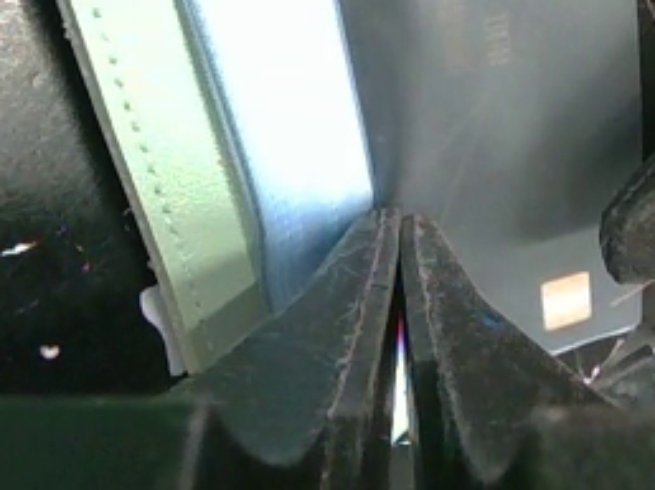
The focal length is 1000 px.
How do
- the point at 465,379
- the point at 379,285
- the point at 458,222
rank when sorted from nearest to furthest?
the point at 465,379, the point at 379,285, the point at 458,222

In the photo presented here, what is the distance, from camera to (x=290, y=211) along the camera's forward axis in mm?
134

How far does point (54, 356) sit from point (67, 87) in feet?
0.11

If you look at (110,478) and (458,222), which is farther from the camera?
(458,222)

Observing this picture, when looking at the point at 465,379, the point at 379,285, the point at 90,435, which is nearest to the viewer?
the point at 90,435

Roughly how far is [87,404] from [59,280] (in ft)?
0.29

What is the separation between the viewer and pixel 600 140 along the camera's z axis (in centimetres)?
14.3

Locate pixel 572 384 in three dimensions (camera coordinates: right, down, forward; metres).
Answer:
(0.021, 0.012, 0.085)

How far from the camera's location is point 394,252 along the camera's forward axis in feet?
0.43

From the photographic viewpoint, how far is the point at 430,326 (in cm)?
10.0

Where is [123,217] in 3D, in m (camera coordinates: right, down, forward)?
(-0.025, -0.004, 0.126)

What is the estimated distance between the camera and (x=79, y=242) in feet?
0.40

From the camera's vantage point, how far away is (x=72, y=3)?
0.11m

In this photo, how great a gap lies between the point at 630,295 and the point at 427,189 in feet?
0.15

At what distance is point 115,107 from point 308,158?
0.03 m

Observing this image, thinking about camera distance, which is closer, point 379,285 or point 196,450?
point 196,450

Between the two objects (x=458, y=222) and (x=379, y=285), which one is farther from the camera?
(x=458, y=222)

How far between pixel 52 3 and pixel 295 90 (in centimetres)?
3.2

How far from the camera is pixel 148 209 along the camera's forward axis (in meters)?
0.12

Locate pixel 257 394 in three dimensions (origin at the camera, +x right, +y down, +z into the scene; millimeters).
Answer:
(-5, 12, 82)

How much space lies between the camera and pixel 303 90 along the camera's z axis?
0.424 ft

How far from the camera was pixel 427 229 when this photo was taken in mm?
136
